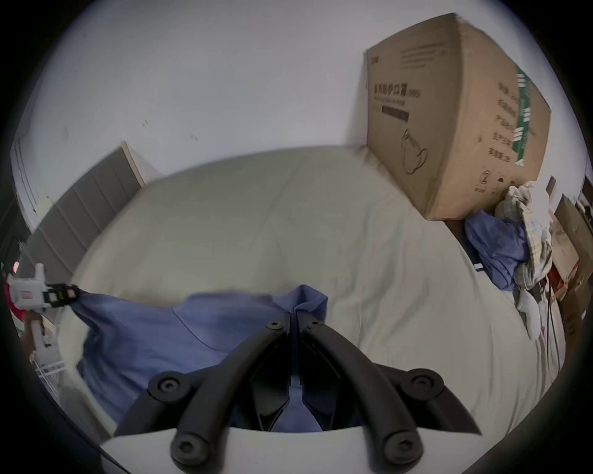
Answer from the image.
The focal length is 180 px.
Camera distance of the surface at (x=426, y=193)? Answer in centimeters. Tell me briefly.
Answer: The surface at (x=426, y=193) is at a depth of 34.7 cm.
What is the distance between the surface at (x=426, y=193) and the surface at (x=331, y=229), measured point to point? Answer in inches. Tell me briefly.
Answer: Measured in 3D, the distance from the surface at (x=426, y=193) to the surface at (x=331, y=229) is 10.4 in.
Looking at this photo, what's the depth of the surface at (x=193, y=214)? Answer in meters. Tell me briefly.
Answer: Along the camera's viewing axis, the surface at (x=193, y=214) is 0.476 m out.
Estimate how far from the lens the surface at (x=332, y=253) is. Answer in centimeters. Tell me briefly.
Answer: The distance between the lens and the surface at (x=332, y=253) is 31.8 cm.
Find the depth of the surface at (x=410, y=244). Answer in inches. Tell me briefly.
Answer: In this image, the depth of the surface at (x=410, y=244) is roughly 12.1 in.
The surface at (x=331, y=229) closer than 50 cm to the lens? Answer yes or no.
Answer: Yes.
